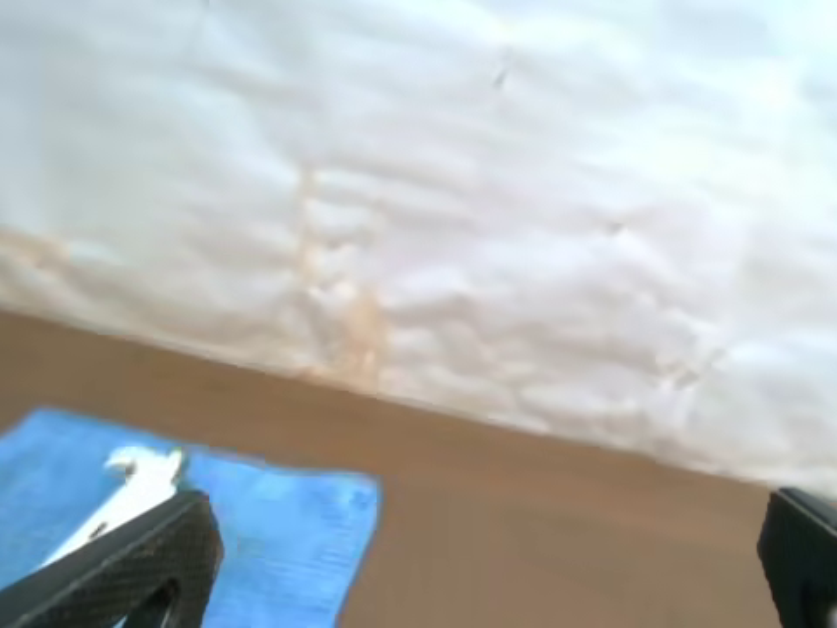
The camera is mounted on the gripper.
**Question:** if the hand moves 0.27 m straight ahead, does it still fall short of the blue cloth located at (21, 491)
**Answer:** No

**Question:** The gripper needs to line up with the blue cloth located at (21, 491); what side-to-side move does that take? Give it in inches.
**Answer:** Left by 13.1 in

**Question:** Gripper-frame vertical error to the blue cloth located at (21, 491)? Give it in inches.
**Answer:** Down by 8.3 in

